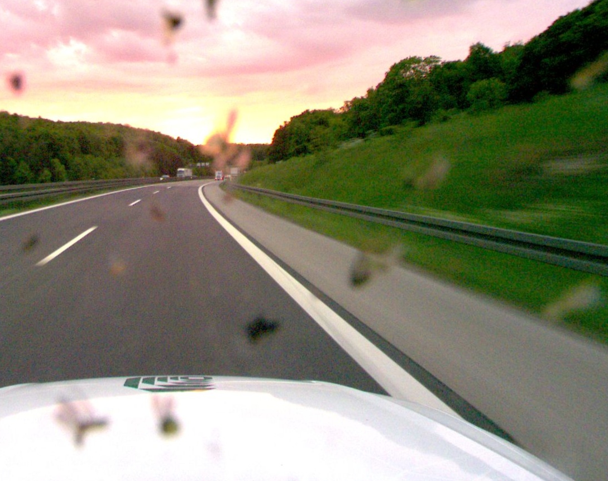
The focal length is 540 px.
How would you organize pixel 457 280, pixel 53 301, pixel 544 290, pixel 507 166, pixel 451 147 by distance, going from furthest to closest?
1. pixel 451 147
2. pixel 507 166
3. pixel 457 280
4. pixel 544 290
5. pixel 53 301

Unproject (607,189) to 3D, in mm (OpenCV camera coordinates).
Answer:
(5170, -995, 11427)

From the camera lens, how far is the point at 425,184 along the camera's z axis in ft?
58.9

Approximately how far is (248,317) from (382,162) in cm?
2046

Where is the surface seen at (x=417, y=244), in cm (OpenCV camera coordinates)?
(178, 2, 1018)

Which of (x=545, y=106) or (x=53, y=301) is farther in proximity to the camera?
(x=545, y=106)

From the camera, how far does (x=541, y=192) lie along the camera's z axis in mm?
12922

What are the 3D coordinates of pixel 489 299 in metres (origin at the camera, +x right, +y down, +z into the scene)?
(2.01, 0.63, 7.22)

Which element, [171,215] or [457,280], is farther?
[171,215]

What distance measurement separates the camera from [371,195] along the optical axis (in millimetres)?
21117

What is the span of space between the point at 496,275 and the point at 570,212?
13.4 feet

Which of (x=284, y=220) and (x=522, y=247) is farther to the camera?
(x=284, y=220)

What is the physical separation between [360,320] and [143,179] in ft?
242

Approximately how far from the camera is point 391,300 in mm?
6985

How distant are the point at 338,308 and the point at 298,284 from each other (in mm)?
1299

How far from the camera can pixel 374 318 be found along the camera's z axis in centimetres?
615

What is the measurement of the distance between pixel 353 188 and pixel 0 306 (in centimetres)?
1924

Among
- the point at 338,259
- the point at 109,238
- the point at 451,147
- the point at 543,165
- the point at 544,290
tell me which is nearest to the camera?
the point at 544,290

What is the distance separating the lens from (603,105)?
16.1m

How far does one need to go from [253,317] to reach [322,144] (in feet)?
99.7

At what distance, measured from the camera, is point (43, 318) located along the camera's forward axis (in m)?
5.52

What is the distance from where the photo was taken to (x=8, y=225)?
15333 millimetres

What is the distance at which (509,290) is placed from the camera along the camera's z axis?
289 inches
